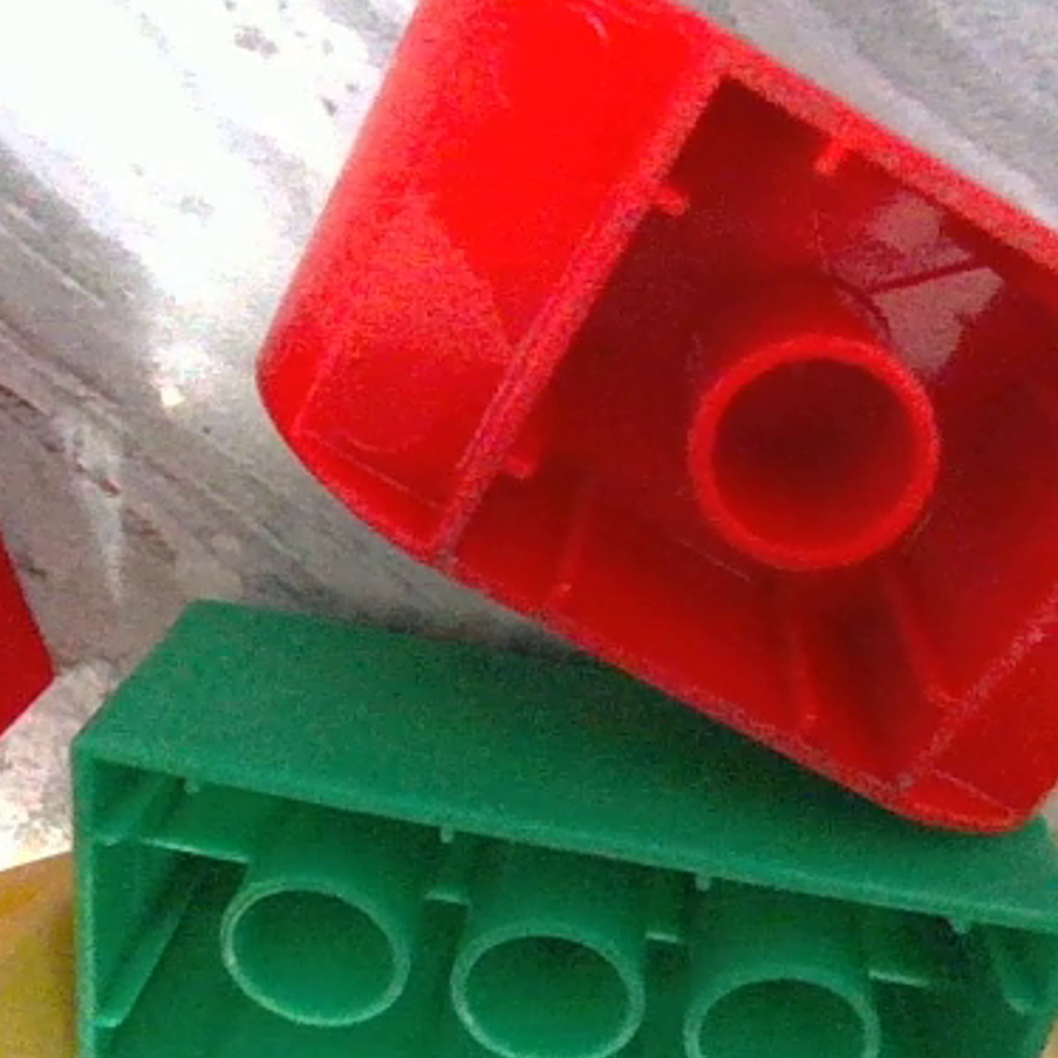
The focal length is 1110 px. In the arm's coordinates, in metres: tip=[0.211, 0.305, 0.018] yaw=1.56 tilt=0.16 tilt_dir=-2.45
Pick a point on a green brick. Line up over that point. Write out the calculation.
Green brick: at (417, 892)
Going straight down, the gripper lands at: (587, 894)
Error right in the image ~ -0.010 m
Error up in the image ~ 0.011 m
Image right, in the arm's axes = (cos(yaw), sin(yaw)) = (cos(1.56), sin(1.56)) = (0.011, 1.000)
Image up, in the arm's axes = (-sin(yaw), cos(yaw)) = (-1.000, 0.011)
Move = error right * image right + error up * image up = -0.010 * (0.011, 1.000) + 0.011 * (-1.000, 0.011) = (-0.011, -0.010) m
Goal = tip + move = (0.211, 0.305) + (-0.011, -0.010) = (0.200, 0.295) m
Length of the move = sqrt((-0.011)**2 + (-0.010)**2) = 0.015 m
Lined up to begin with (within 0.02 m)? 0.015 < 0.02, so yes
